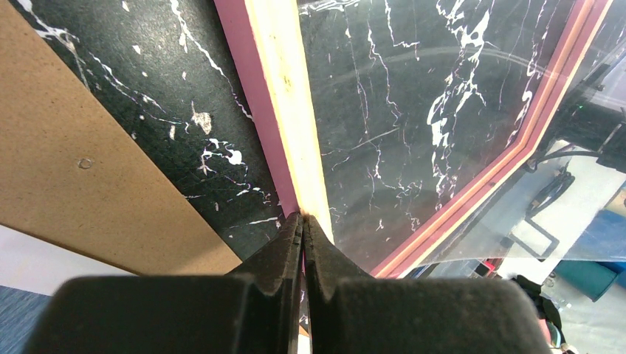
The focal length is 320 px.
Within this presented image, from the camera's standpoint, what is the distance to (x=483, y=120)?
0.283 m

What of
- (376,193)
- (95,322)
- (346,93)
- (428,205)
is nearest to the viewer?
(95,322)

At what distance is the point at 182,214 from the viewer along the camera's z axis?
12.1 cm

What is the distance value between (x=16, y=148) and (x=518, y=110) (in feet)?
1.303

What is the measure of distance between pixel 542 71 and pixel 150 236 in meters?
0.377

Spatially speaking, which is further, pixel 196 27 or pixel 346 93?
pixel 346 93

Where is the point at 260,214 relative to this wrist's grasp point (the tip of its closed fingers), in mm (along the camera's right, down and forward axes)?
(-20, -1, 8)

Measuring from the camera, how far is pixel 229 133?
12.0 cm

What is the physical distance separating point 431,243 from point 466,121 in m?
0.140

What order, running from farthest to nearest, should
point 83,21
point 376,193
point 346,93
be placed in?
point 376,193
point 346,93
point 83,21

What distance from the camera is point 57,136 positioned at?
0.268 feet

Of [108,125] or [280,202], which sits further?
[280,202]

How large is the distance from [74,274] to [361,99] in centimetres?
13.8

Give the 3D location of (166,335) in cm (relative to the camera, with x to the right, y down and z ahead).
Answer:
(-1.3, 1.5, 3.0)

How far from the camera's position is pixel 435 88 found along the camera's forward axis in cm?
19.9

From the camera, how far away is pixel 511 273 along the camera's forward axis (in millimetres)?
2085

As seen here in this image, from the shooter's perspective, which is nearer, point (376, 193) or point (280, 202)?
point (280, 202)

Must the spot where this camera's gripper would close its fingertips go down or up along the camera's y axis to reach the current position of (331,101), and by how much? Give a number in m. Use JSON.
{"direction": "up", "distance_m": 0.054}

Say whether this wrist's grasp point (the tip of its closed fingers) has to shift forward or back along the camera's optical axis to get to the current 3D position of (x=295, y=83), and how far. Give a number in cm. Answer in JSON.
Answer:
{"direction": "back", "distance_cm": 4.4}

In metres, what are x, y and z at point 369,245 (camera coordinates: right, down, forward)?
(0.052, 0.055, 0.267)

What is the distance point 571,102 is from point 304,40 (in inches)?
20.20

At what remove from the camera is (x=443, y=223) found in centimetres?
35.0

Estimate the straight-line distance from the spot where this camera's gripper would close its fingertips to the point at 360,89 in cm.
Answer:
6.8

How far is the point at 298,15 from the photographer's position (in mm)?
110

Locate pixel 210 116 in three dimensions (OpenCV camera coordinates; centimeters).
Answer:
(-3.4, -2.2, 11.1)

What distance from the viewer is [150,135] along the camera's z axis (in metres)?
0.101
